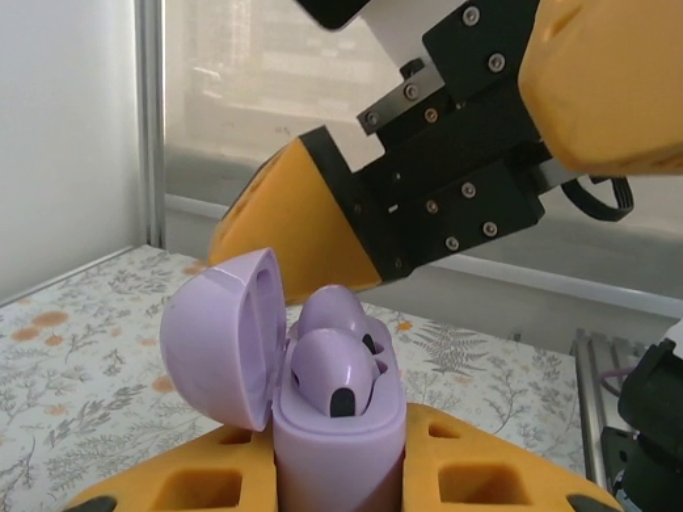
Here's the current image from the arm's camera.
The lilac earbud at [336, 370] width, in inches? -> Edge to edge, the lilac earbud at [336, 370] spans 0.5 inches.
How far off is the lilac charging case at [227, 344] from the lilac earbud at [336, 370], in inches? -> The Euclidean distance from the lilac earbud at [336, 370] to the lilac charging case at [227, 344] measures 0.6 inches.
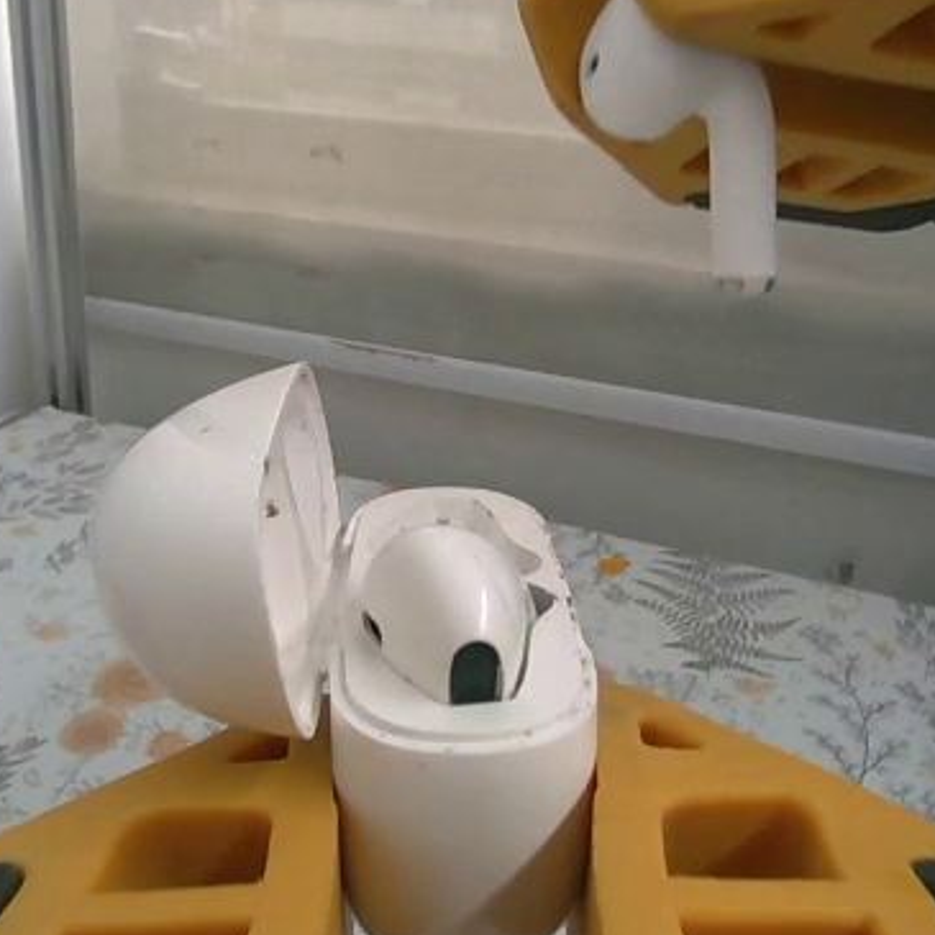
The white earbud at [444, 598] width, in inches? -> Edge to edge, the white earbud at [444, 598] spans 0.5 inches.
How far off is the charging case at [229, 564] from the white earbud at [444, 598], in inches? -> The Euclidean distance from the white earbud at [444, 598] to the charging case at [229, 564] measures 0.6 inches.
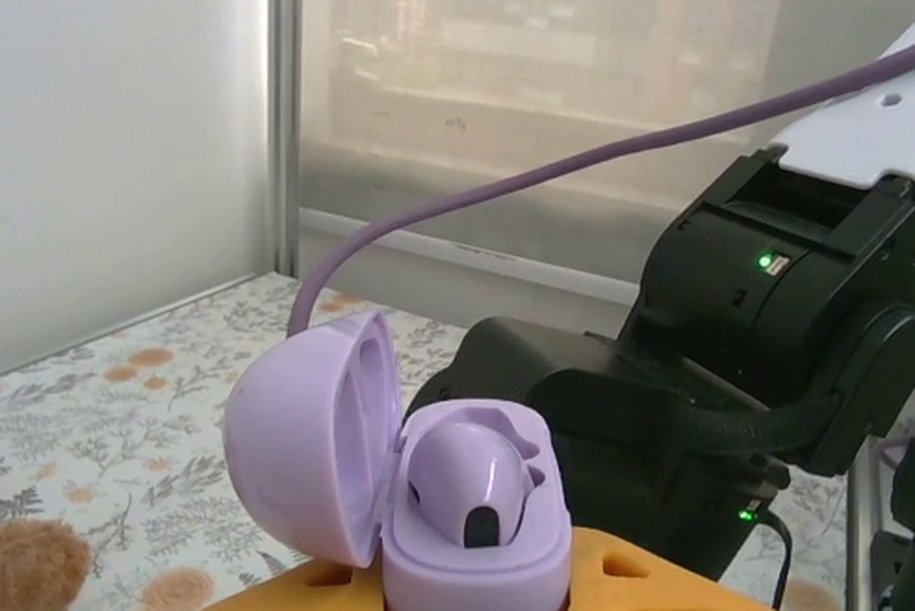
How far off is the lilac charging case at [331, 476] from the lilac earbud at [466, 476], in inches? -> The Euclidean distance from the lilac earbud at [466, 476] to the lilac charging case at [331, 476] measures 0.5 inches.
